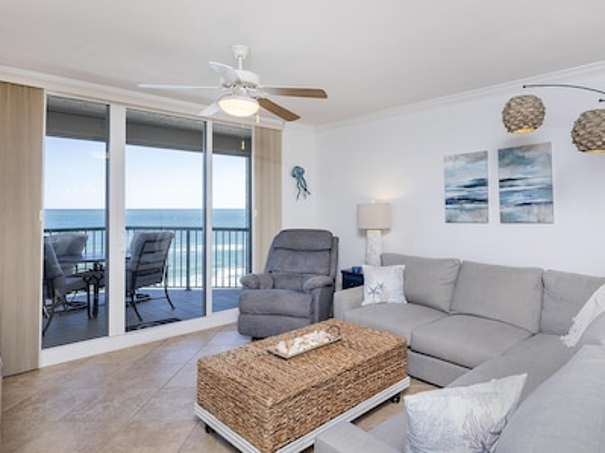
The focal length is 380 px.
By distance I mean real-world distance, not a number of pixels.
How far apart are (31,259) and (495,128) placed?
13.7 feet

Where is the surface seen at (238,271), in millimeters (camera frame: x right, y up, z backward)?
(-782, -591, -5428)

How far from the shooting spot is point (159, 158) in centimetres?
433

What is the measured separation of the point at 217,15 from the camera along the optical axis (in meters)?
2.26

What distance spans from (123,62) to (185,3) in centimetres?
125

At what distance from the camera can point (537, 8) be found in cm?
189

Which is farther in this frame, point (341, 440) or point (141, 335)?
point (141, 335)

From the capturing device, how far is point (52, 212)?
150 inches

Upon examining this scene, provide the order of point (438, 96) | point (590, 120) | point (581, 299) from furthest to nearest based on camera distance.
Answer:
point (438, 96)
point (581, 299)
point (590, 120)

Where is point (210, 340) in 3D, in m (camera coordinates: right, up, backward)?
(-0.88, -1.14, -4.19)

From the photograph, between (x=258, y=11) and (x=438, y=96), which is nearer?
(x=258, y=11)

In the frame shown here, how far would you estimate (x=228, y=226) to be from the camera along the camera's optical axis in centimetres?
489

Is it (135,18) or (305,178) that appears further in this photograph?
(305,178)

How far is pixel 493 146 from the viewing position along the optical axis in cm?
328

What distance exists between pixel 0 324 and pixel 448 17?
13.2 ft

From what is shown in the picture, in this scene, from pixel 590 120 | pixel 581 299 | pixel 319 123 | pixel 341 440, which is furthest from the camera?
pixel 319 123

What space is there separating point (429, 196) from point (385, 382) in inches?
82.8

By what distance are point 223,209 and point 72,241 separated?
145cm

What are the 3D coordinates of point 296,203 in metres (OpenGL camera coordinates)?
(-0.02, 0.33, -5.32)

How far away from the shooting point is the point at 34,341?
12.0 ft

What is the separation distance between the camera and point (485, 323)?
2787 mm

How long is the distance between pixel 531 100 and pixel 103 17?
8.61 feet

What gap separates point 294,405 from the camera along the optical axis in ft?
6.62
